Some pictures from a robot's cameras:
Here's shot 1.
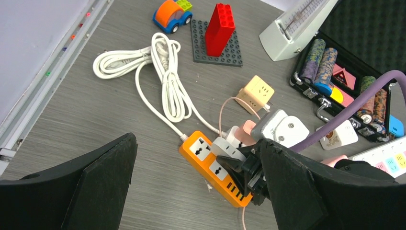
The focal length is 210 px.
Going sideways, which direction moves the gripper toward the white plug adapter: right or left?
right
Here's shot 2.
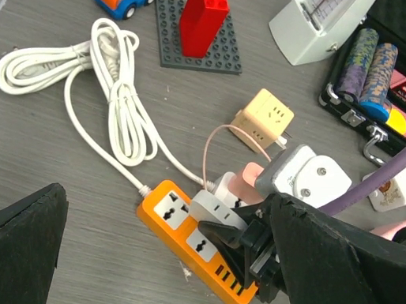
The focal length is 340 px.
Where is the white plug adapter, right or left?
right
